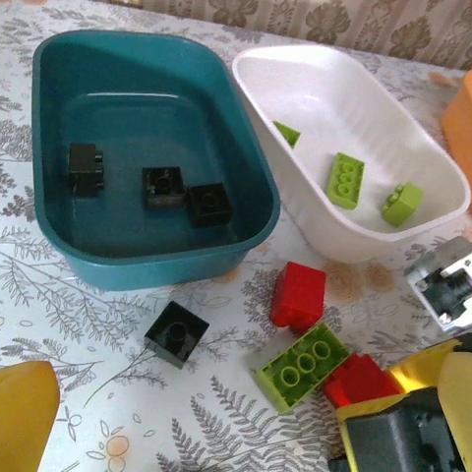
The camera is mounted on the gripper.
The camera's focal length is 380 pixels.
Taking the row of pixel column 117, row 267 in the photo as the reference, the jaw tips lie below it.
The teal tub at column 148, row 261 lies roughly 0.147m from the fingertips.
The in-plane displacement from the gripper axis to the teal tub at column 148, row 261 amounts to 0.057m left and 0.041m down.
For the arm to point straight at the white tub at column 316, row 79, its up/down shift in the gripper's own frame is 0.043m up.
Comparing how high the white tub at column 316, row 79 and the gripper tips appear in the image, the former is higher.
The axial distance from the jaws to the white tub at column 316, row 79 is 0.415m.
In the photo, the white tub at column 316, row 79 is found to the right of the gripper.
